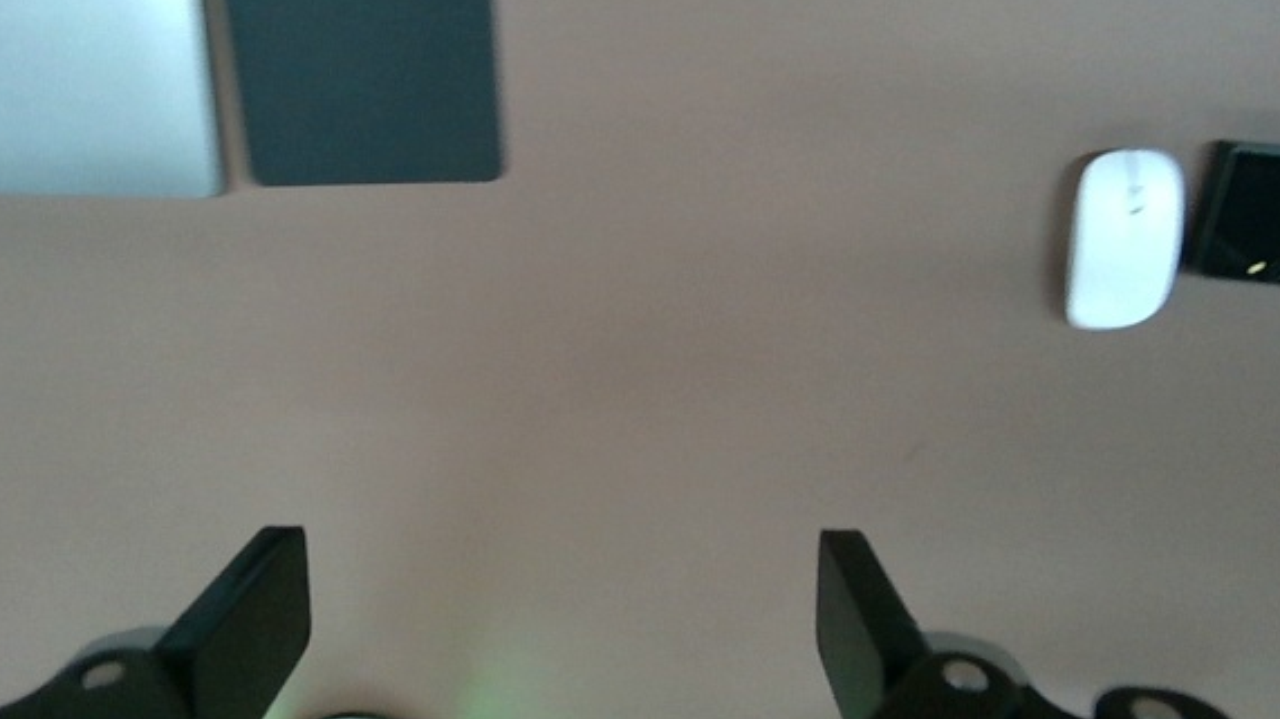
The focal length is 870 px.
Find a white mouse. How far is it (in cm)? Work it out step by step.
Position in the image: (1126, 249)
Endpoints: (1116, 327), (1136, 151)
Apparent span = sqrt((1136 - 1116)**2 + (327 - 151)**2) = 177 px
Physical span ~ 11.0 cm
Distance = focal length * physical span / apparent span = 870 * 11.0 / 177 = 54.1 cm
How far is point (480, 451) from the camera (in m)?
0.591
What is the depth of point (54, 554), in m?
0.626
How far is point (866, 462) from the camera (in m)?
0.585
